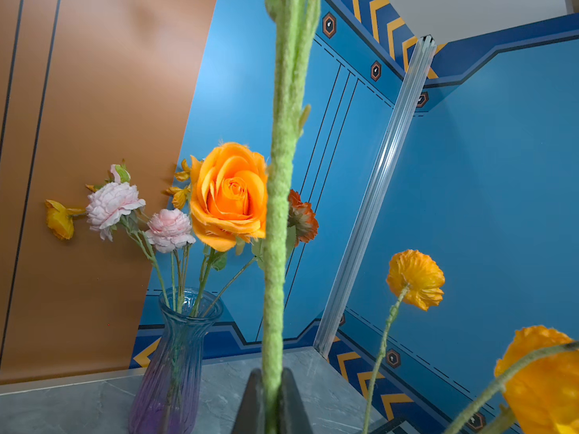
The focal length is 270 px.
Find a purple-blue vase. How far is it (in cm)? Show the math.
Position in the image: (166, 401)
Edge pixels: (149, 363), (200, 376)
Apparent size = sqrt((200 - 149)^2 + (376 - 363)^2) = 53 px
Physical size: about 8.2 cm
Distance from the camera = focal length * physical size / apparent size = 270 * 8.2 / 53 = 41.8 cm
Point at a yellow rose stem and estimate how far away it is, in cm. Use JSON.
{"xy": [545, 352], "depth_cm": 13.5}
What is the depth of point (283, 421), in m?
0.069
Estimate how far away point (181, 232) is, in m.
0.425
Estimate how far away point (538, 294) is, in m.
0.530
